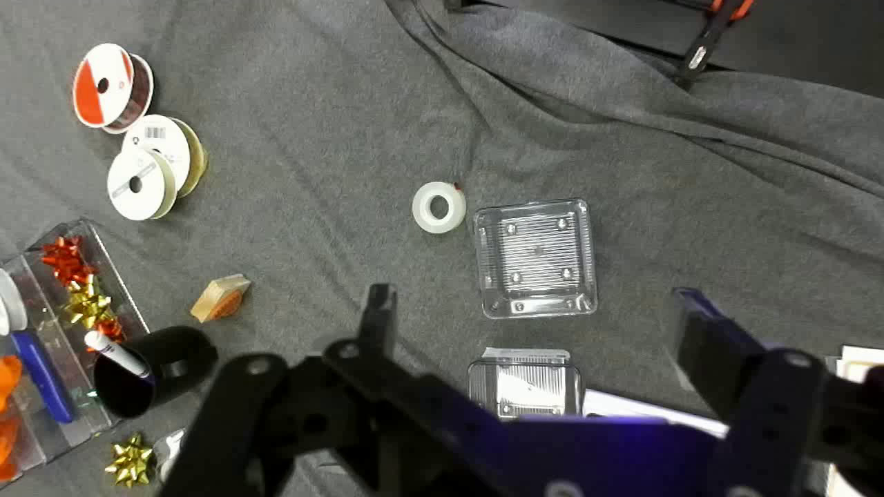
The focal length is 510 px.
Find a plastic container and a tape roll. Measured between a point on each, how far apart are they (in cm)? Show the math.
Plastic container: pixel (50, 437), depth: about 63.2 cm
Tape roll: pixel (437, 188), depth: about 52.2 cm
Difference across the image: about 56.6 cm
Depth difference = 63.2 - 52.2 = 11.0 cm
Straight-line distance = sqrt(difference across the image^2 + depth difference^2) = sqrt(56.6^2 + 11.0^2) = 57.7 cm
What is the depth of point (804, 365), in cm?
11.2
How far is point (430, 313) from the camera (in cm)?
55.3
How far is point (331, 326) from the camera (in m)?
0.584
